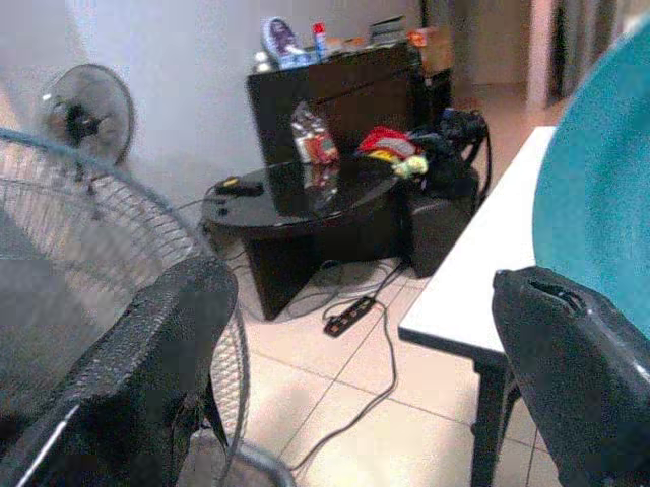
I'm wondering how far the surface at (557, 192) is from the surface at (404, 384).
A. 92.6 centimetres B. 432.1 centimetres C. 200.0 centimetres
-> A
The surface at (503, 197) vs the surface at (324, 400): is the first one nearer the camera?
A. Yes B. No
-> A
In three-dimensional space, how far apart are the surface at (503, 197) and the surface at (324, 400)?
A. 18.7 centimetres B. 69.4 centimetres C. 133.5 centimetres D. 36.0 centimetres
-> B
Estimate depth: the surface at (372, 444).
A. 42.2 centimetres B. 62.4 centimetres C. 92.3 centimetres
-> C
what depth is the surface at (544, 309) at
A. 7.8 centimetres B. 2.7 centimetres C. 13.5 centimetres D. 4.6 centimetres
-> A
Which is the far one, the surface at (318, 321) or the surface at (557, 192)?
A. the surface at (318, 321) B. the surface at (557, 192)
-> A
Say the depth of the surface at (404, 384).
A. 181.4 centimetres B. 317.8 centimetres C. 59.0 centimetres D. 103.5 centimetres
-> D
